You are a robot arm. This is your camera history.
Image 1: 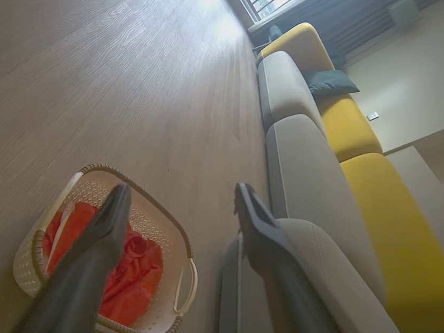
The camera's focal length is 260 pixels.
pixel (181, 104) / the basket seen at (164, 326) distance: 86.2cm
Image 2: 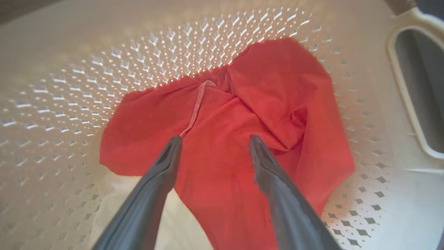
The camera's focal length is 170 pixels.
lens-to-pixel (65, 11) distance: 19.6cm
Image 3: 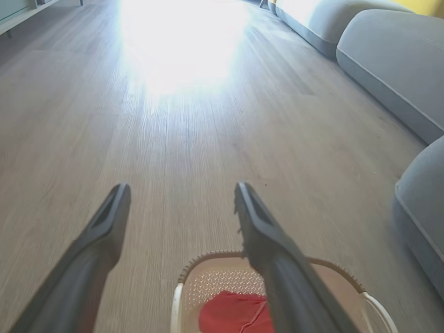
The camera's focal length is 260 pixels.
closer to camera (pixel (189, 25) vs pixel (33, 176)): pixel (33, 176)
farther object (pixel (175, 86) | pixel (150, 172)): pixel (175, 86)
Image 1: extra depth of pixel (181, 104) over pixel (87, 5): 27.2cm
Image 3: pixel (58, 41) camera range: 137.9cm
